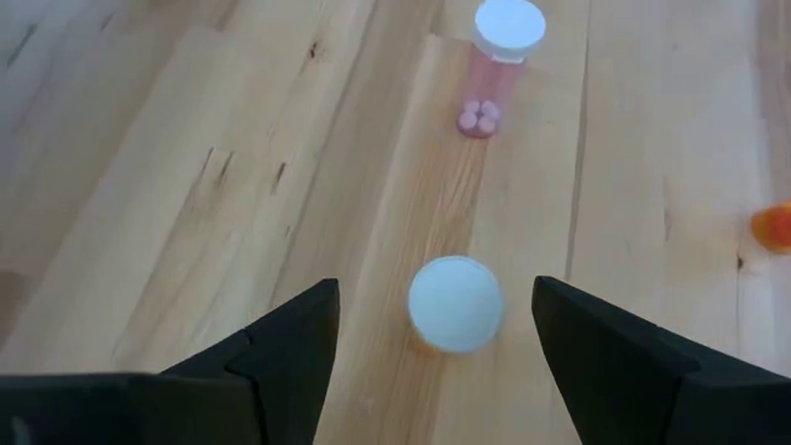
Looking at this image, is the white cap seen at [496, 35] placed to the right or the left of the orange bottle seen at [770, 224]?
left

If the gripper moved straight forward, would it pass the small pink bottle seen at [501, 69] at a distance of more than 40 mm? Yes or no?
yes

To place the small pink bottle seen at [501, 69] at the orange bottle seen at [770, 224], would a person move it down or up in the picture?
down

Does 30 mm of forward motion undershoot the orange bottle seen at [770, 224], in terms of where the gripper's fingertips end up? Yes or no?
yes

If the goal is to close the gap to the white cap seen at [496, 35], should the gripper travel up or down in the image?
up

